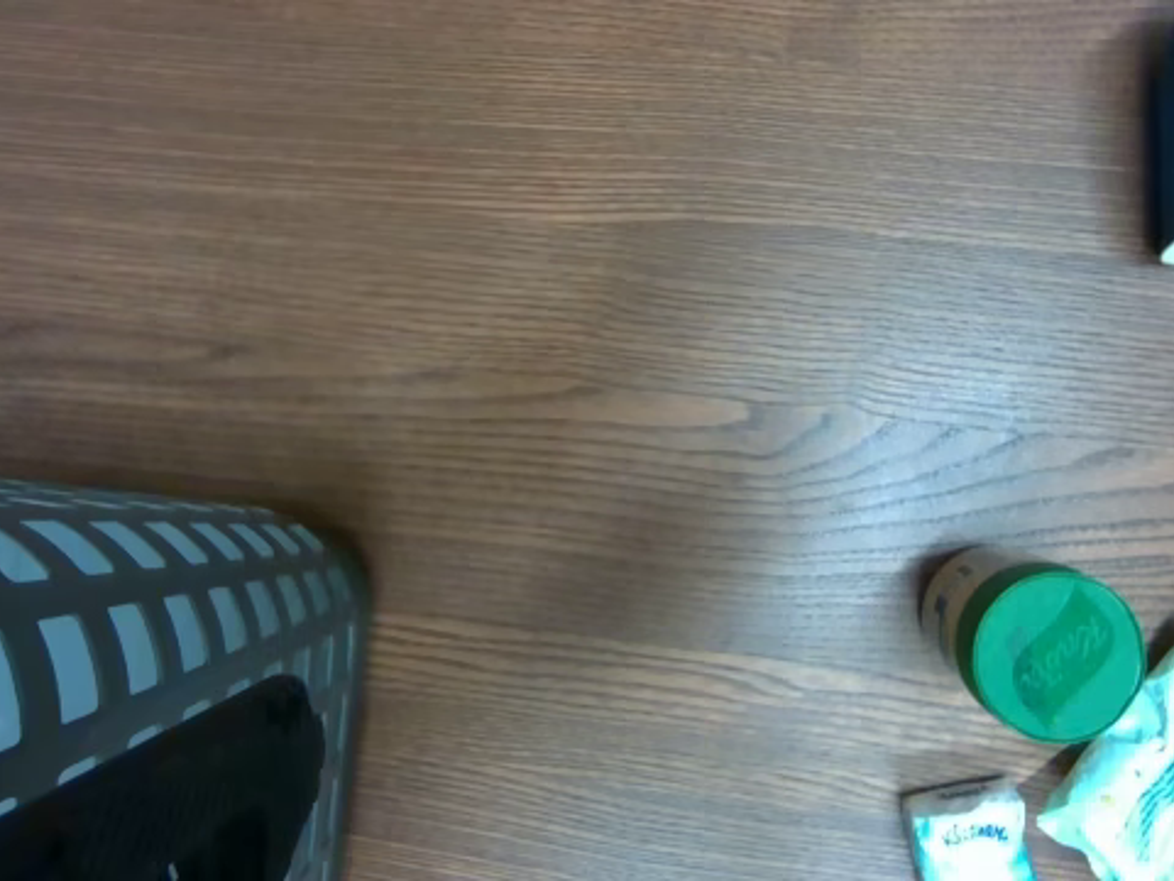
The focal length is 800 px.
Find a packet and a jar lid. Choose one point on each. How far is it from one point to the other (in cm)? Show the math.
Packet: at (962, 816), depth ≈ 35.3 cm
Jar lid: at (1055, 674), depth ≈ 29.7 cm
Gap in the image plane ≈ 8.2 cm
Depth gap = 35.3 - 29.7 = 5.6 cm
Distance = √(gap in the image plane² + depth gap²) = √(8.2² + 5.6²) = 9.9 cm
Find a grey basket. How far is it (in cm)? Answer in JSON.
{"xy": [121, 603], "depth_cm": 20.1}
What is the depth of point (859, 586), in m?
0.384
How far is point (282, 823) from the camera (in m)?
0.083
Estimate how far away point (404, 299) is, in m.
0.395
